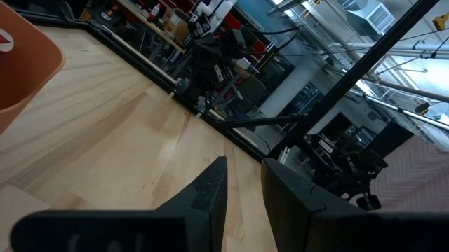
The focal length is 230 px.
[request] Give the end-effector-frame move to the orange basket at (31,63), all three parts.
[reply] I'd say 20.6 cm to the left, 4.0 cm up and 13.7 cm forward.
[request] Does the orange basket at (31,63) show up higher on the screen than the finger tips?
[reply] Yes.
